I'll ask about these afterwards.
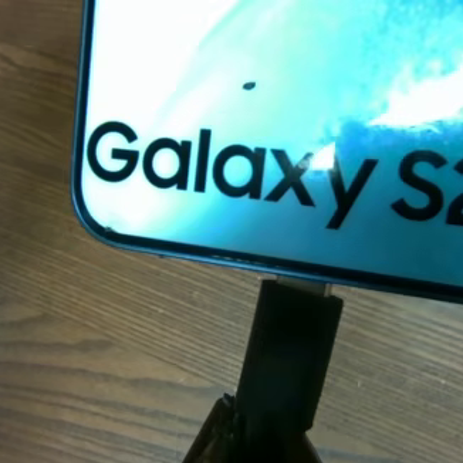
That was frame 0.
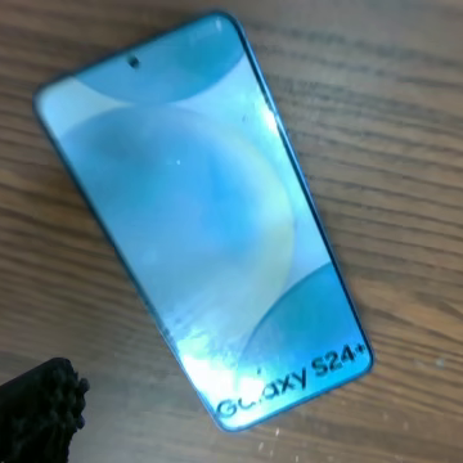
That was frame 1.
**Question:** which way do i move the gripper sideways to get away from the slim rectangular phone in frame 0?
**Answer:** Left.

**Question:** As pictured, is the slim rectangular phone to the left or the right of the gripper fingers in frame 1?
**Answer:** Left.

